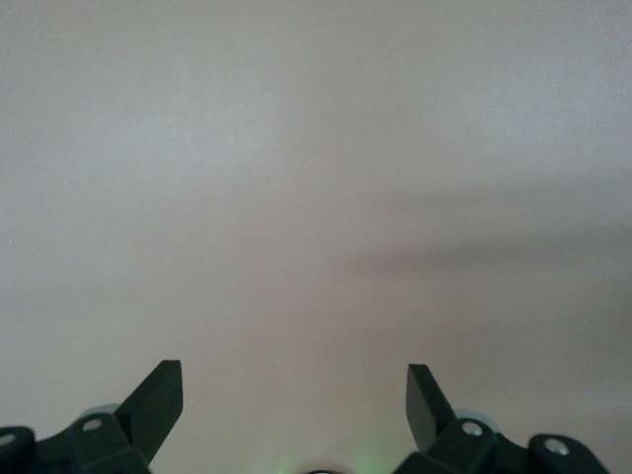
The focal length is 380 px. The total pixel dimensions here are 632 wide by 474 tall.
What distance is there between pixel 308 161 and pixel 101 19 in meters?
0.361

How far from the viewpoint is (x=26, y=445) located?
9.6 cm

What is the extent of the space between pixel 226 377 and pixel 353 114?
18.81 inches

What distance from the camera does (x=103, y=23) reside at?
549mm

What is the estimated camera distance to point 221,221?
1.973 ft

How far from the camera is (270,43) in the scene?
21.80 inches

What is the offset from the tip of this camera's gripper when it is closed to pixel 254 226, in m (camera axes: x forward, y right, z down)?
(0.438, -0.091, -0.085)

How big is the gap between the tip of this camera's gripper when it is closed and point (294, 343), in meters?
0.486

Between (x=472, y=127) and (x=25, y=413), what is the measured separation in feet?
2.904

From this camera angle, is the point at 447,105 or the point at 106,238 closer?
the point at 447,105

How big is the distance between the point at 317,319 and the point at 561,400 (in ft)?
1.461

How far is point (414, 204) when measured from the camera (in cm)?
59.5

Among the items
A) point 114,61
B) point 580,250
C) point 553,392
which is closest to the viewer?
point 114,61

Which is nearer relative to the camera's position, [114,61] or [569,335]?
[114,61]

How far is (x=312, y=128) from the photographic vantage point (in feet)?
1.888

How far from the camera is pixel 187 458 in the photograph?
0.679m

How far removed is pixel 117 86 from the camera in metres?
0.565

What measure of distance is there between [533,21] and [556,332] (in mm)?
484

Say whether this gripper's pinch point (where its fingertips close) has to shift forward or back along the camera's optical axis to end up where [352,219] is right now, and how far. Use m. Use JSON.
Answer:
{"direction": "forward", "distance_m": 0.436}

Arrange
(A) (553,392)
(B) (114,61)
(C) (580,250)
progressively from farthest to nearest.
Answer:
1. (A) (553,392)
2. (C) (580,250)
3. (B) (114,61)

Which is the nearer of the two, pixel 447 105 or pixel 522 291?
pixel 447 105

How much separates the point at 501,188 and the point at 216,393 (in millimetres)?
577

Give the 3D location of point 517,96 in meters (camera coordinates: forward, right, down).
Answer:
(0.565, 0.296, -0.216)

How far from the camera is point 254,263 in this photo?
61.3 centimetres

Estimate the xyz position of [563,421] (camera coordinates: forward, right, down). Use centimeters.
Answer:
(66.0, 42.5, 31.3)

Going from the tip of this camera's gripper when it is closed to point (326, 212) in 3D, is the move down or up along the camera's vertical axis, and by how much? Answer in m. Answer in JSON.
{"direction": "up", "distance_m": 0.107}

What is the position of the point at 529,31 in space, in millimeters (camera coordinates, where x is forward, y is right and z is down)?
(549, 305, -304)
